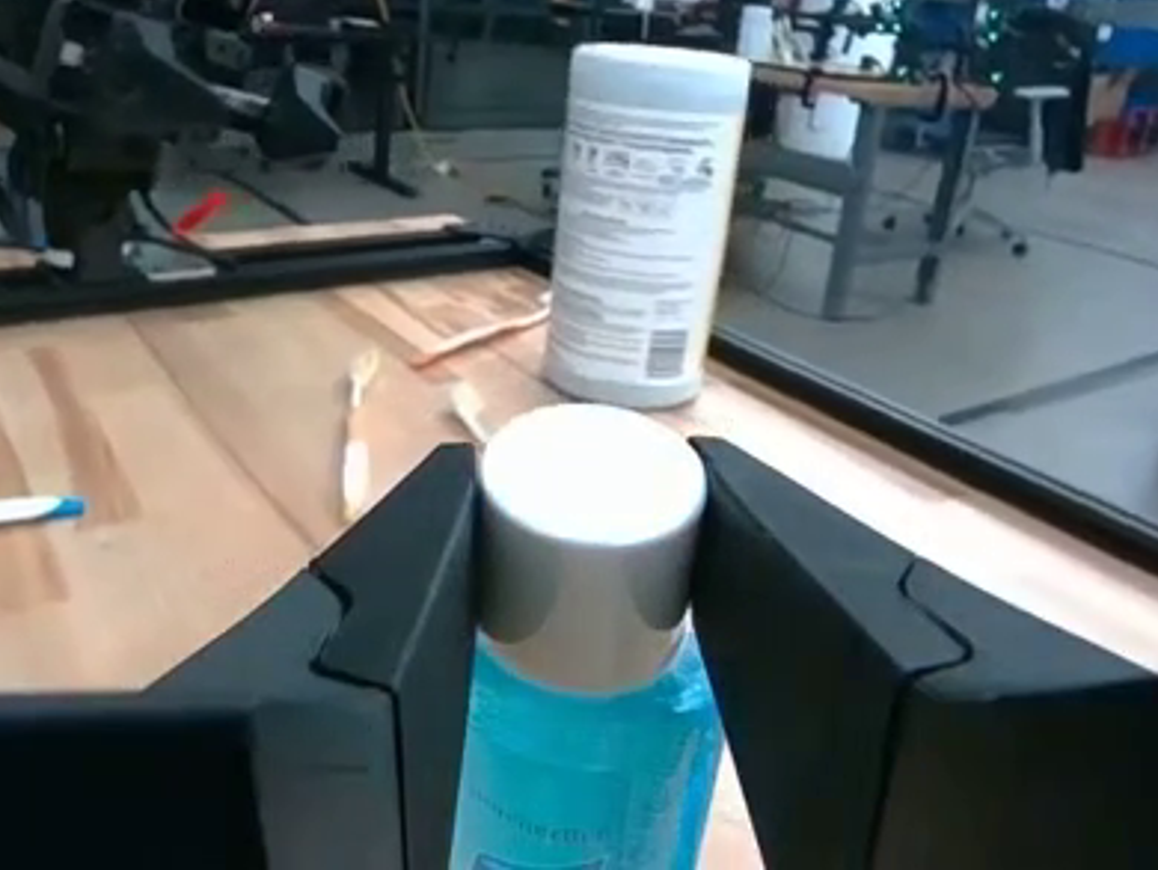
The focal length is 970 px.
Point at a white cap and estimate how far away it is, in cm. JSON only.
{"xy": [592, 479], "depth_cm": 9.5}
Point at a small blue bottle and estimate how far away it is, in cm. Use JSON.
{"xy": [592, 734], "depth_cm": 9.9}
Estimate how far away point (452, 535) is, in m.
0.081
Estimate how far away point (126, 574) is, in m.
0.405
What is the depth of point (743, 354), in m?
0.683
